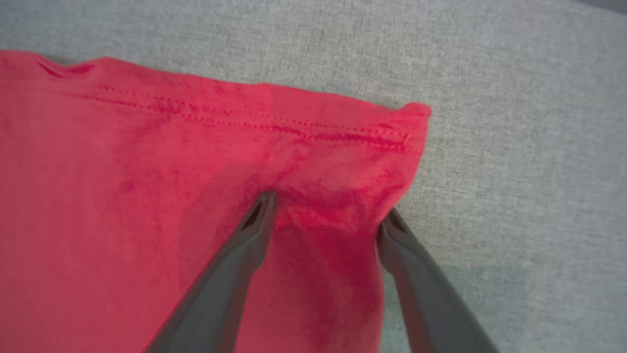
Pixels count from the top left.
From this vantage point, how far off is pixel [271, 52]? (in cm)
9.6 centimeters
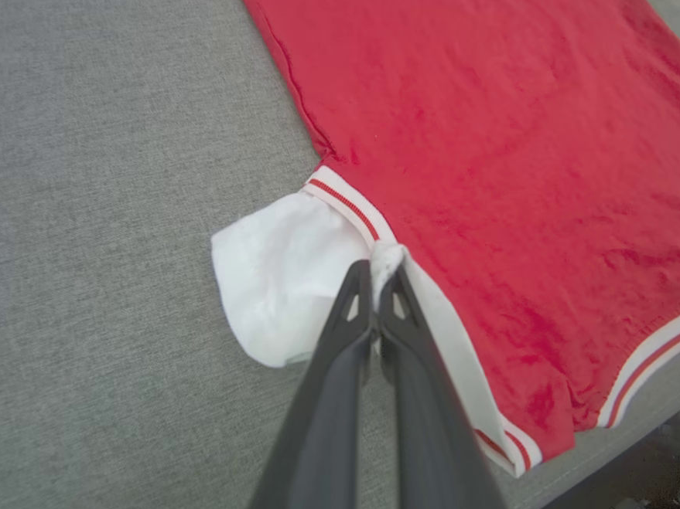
From this vantage point, how far off is pixel [3, 140]? (in cm)
17.5 centimeters
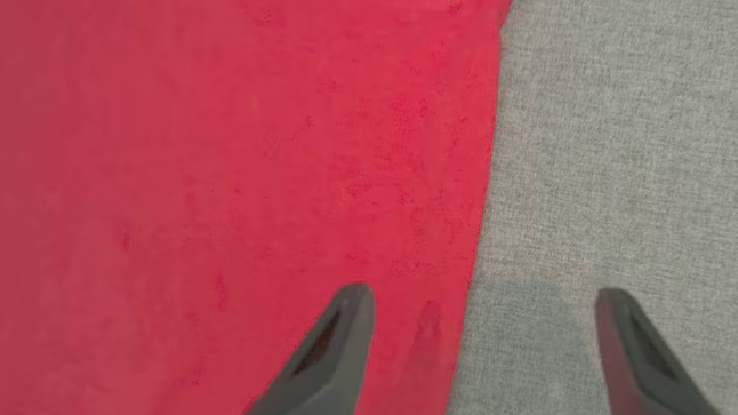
From this vantage point, how far off is pixel [479, 349]? (in cm)
20.6 centimeters
